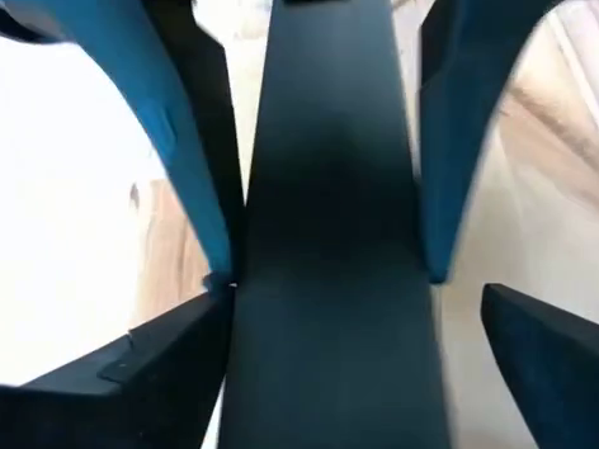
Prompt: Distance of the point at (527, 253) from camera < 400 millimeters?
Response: Yes.

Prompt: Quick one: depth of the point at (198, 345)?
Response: 82 millimeters.

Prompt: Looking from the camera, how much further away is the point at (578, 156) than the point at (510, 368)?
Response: 94 millimeters.

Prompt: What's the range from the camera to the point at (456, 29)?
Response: 77 millimeters.

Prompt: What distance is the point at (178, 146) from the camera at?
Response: 99 millimeters.

